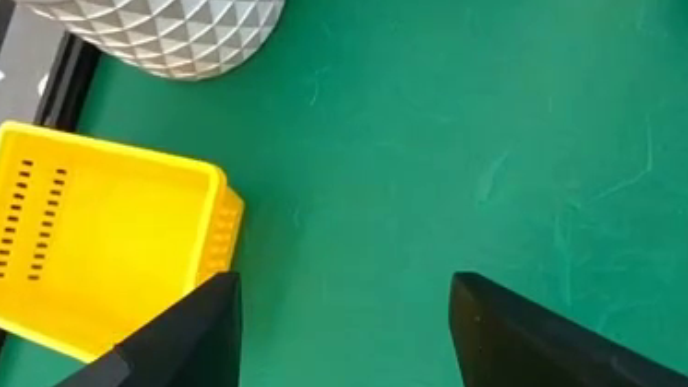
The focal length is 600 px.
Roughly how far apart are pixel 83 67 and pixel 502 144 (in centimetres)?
27.6

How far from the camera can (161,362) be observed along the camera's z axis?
2.70 inches

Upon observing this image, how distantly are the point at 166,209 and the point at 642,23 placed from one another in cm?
27.7

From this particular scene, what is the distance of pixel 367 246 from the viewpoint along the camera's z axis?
330mm

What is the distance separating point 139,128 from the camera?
0.384 m

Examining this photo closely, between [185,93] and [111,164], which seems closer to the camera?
[111,164]

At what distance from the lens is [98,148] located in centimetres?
30.7

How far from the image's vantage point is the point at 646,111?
0.983 feet

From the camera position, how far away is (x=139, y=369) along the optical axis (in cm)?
6.7

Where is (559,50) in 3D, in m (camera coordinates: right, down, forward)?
(0.109, -0.073, 0.315)

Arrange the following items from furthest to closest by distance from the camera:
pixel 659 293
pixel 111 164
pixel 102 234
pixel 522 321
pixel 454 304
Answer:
pixel 102 234, pixel 111 164, pixel 659 293, pixel 454 304, pixel 522 321

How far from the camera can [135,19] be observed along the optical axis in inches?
11.02

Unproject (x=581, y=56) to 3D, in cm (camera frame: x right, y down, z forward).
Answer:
(11.9, -6.9, 31.1)

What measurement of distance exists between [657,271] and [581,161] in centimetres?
6.2

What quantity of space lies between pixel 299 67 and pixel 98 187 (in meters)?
0.150

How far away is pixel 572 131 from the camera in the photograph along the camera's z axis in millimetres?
308

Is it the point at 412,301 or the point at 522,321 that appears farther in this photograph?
the point at 412,301

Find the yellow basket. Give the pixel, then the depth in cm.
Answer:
(94, 236), 37.0 cm
